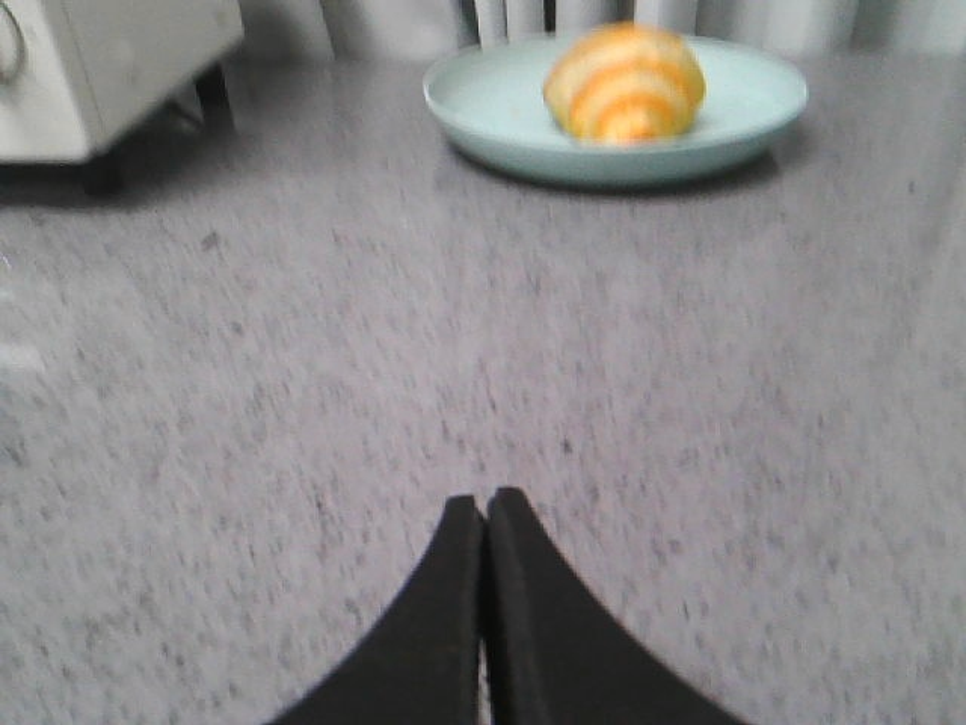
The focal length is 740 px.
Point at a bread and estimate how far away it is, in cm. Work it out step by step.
Location: (628, 83)
Edge pixels: (545, 83), (704, 83)
Apparent span = 704 − 545 = 159 px
Physical span ≈ 8.4 cm
Depth = focal length × physical span ÷ apparent span = 740 × 8.4 ÷ 159 = 39.1 cm
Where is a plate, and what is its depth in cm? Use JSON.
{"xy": [485, 91], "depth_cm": 46.3}
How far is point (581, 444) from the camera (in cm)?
21.5
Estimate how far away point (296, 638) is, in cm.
16.6
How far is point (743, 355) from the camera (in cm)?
24.8
